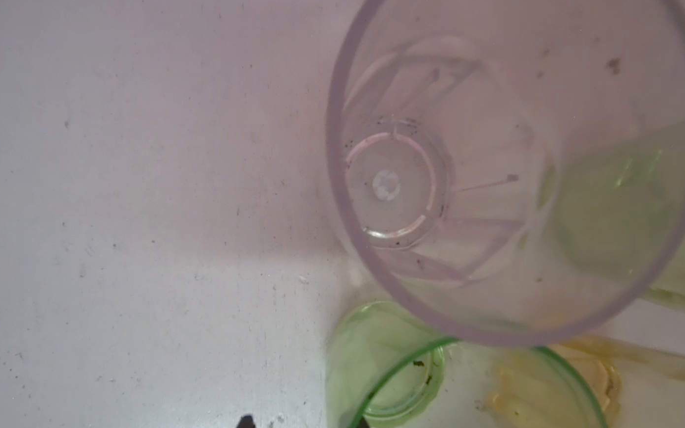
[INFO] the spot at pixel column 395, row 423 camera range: 15.6 centimeters
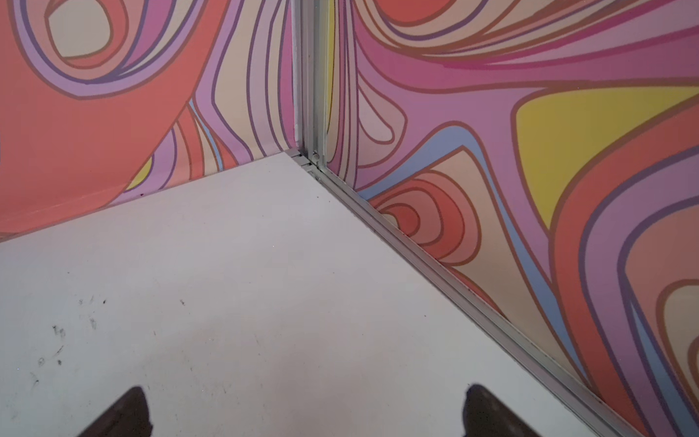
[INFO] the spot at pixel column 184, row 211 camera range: 37.6 centimeters
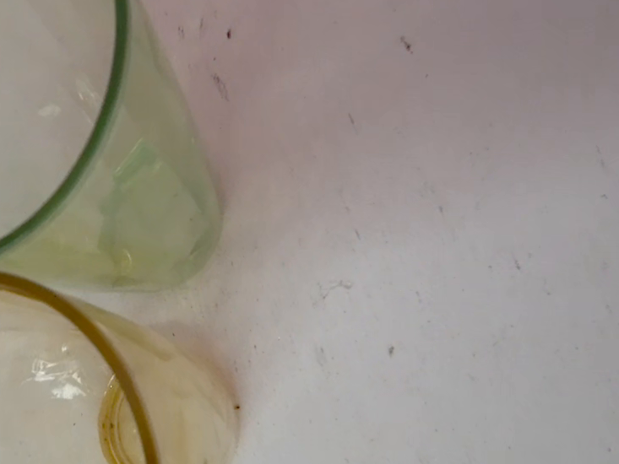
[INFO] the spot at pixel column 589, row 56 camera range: 25.1 centimeters
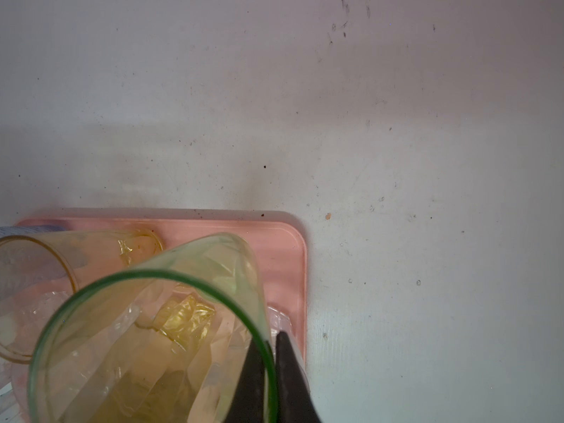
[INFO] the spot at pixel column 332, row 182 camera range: 28.5 centimeters
